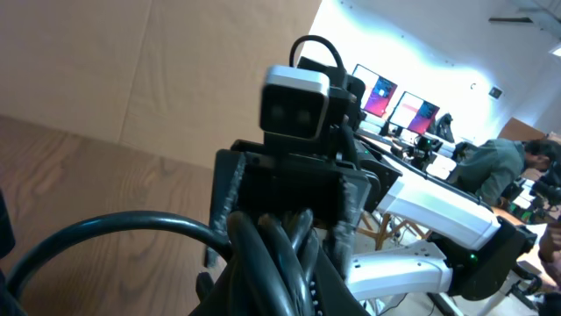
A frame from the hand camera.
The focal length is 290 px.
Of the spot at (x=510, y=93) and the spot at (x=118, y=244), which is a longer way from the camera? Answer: the spot at (x=510, y=93)
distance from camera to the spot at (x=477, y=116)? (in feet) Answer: 16.8 ft
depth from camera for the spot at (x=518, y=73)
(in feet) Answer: 16.2 ft
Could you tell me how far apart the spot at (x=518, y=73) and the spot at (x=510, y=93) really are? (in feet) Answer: 1.2 ft
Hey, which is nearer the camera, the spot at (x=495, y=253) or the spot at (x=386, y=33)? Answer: the spot at (x=495, y=253)
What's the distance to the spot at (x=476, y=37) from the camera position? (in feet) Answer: 15.2 ft
